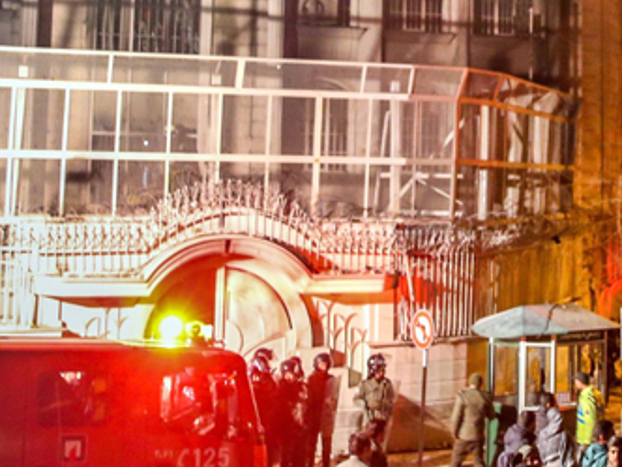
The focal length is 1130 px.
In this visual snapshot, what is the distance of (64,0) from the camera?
24331 mm

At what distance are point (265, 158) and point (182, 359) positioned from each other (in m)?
10.3

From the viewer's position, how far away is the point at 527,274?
72.7 ft

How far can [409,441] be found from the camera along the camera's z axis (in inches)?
708

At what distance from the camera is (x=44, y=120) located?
23.2 meters

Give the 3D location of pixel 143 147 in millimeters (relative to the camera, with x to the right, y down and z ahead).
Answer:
(-3258, -1764, 23834)

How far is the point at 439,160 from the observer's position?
20.0m

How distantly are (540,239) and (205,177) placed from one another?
262 inches

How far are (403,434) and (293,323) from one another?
2.42 metres

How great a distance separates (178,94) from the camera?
2367 cm

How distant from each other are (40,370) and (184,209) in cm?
815

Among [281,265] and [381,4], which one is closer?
[281,265]

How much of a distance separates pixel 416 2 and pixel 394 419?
35.1 feet

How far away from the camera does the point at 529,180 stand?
80.0 feet

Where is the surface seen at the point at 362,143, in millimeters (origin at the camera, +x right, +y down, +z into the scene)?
(1058, -1827, 23248)

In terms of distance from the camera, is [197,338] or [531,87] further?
[531,87]

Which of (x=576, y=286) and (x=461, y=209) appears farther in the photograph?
(x=576, y=286)

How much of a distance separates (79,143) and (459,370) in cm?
921

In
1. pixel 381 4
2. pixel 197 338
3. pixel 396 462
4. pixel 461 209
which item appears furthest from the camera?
pixel 381 4

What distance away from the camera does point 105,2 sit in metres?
24.4

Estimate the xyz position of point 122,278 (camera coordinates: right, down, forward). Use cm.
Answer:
(-273, 64, 1809)

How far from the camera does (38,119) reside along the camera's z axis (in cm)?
2317

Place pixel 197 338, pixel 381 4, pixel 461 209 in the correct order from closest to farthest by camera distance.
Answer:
pixel 197 338, pixel 461 209, pixel 381 4
